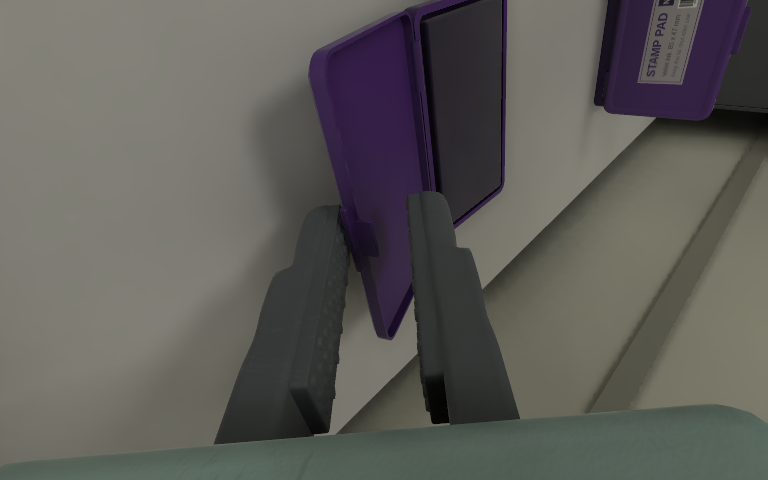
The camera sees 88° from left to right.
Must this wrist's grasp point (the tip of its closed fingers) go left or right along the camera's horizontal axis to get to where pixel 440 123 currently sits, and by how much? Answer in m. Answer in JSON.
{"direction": "right", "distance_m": 0.024}

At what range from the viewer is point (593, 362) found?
21.1cm

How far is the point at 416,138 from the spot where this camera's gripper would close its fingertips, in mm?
30

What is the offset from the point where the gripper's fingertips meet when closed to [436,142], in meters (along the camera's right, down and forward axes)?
(0.022, -0.022, 0.022)

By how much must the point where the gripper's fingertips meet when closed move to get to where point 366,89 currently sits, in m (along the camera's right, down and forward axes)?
(-0.003, -0.025, -0.024)

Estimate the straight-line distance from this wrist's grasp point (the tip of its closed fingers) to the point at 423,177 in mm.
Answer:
32

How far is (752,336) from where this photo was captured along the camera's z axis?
0.684 feet

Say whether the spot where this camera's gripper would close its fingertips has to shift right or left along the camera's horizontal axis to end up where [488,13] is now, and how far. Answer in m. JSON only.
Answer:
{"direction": "right", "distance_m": 0.042}

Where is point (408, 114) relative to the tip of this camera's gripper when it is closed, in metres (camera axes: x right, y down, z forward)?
(0.010, -0.027, 0.006)

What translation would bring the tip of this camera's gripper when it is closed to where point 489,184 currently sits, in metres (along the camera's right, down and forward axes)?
(0.054, -0.010, 0.061)

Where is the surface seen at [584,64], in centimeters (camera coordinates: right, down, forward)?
(12.4, -10.9, 24.5)

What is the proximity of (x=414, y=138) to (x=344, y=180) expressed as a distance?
0.056 metres

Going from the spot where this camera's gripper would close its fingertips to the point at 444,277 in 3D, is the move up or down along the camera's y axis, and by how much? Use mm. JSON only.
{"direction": "down", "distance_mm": 24}

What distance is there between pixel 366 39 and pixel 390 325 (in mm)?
94

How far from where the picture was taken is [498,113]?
180 mm

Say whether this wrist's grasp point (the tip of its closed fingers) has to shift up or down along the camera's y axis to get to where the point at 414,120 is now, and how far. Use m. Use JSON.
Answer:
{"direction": "up", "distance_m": 0.027}

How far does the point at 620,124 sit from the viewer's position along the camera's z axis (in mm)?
330

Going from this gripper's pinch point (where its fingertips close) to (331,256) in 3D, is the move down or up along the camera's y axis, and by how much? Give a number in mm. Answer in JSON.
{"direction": "down", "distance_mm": 21}

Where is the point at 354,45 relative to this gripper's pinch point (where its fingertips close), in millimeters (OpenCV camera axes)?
(-6, -33, -32)
